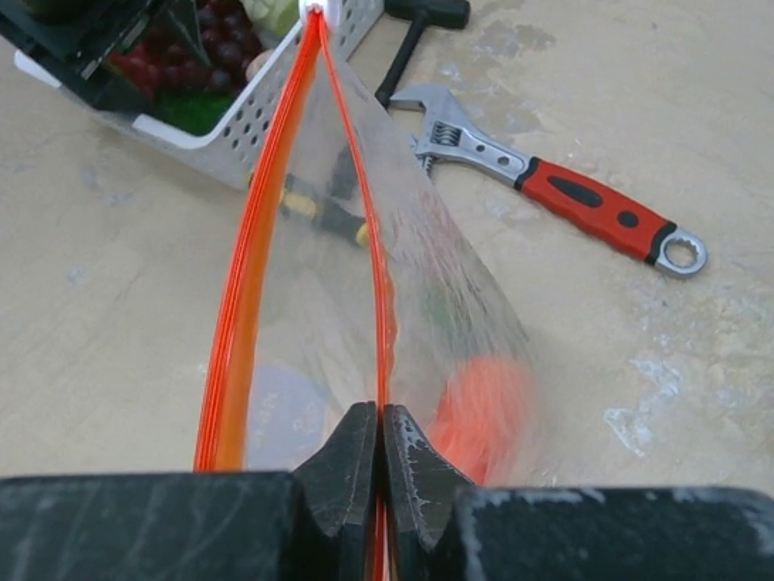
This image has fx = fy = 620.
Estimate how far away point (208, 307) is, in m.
0.45
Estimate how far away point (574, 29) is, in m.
0.51
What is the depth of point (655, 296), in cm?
40.1
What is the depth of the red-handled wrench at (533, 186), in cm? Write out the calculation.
Real span: about 25.3 cm
Edges: (390, 102), (685, 276)
Span in the image = sqrt((685 - 390)^2 + (276 - 102)^2) = 342 px
Distance = focal length * real span / span in the image = 620 * 25.3 / 342 = 45.9 cm
